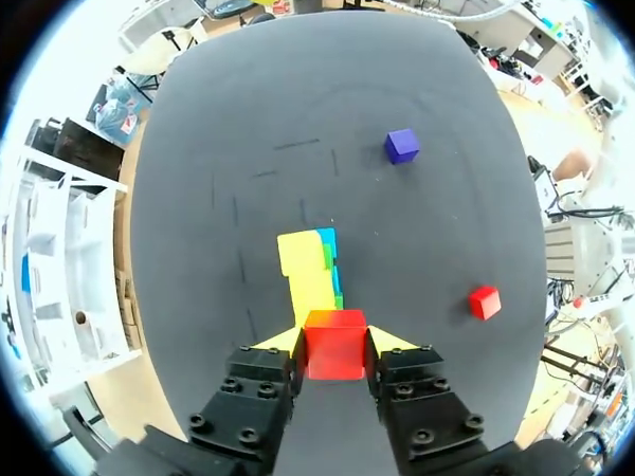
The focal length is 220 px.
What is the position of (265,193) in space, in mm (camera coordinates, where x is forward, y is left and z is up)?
(263, 64, 55)

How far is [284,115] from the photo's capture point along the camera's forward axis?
273mm

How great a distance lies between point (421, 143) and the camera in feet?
0.83

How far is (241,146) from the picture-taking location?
27.3 cm

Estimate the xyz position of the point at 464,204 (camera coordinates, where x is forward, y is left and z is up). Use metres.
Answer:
(0.241, -0.188, 0.045)

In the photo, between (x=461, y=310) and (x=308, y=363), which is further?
(x=461, y=310)

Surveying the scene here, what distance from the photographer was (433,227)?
0.795 ft

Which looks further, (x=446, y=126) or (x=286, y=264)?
(x=446, y=126)

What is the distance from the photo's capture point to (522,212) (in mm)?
231

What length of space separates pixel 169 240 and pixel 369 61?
0.41 meters

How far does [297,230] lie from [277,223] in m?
0.03

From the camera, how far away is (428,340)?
23.0 cm

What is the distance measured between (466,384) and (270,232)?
0.35m

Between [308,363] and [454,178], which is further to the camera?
[454,178]

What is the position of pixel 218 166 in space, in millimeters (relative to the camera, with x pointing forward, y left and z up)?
(273, 136, 98)

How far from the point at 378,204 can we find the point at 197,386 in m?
0.37

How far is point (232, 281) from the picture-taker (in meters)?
0.26

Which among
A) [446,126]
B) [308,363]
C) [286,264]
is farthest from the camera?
[446,126]

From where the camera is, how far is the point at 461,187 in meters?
0.24

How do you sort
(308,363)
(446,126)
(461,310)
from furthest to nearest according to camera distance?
(446,126)
(461,310)
(308,363)

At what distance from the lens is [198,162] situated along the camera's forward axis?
0.28 meters

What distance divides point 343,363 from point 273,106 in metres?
0.32

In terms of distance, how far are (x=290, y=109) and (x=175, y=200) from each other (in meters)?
0.21
